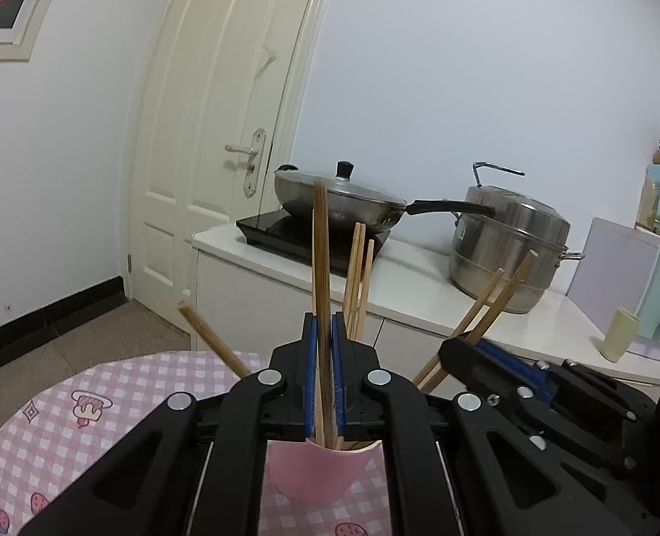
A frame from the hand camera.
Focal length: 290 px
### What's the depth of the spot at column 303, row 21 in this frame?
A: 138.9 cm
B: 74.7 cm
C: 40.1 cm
B

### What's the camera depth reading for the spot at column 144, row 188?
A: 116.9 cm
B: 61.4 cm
A

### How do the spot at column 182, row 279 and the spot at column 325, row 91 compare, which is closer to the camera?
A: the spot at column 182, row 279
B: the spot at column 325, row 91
B

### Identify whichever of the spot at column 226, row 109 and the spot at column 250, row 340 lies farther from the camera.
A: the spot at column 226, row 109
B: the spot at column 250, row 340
A

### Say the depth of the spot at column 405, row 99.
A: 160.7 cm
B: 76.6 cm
B

